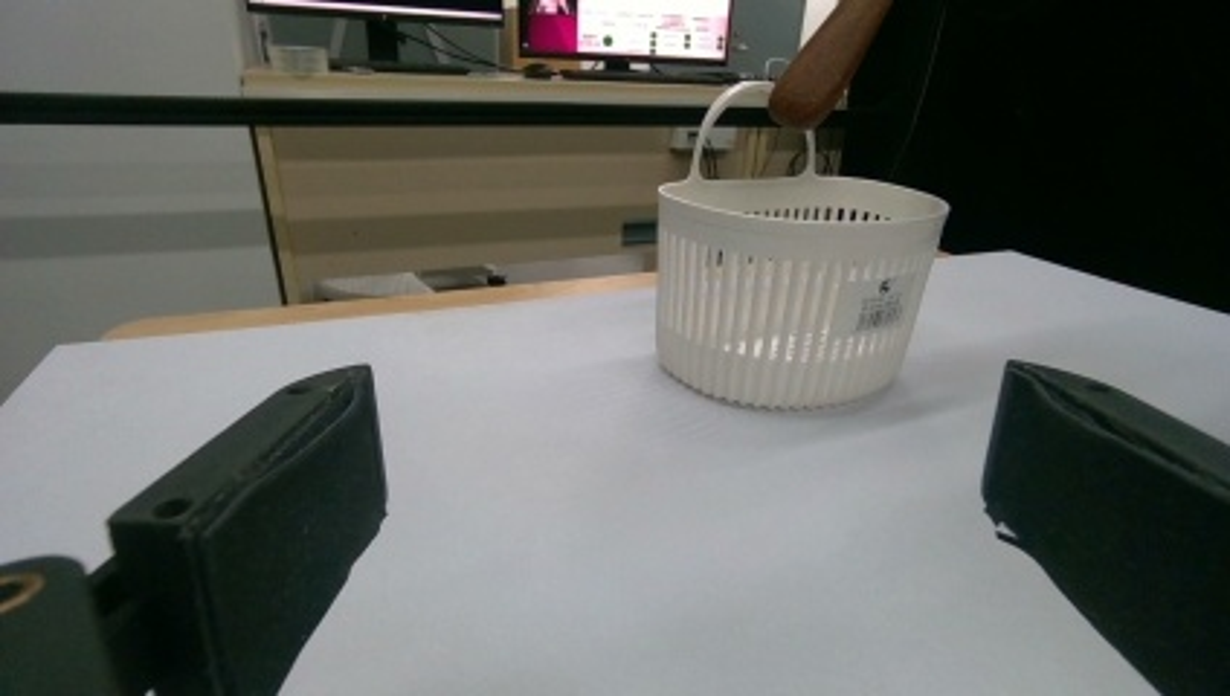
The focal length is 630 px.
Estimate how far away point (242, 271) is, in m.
1.28
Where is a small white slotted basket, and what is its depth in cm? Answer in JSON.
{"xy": [796, 253], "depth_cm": 29.0}
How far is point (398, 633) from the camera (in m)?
0.19
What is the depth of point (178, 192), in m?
1.19
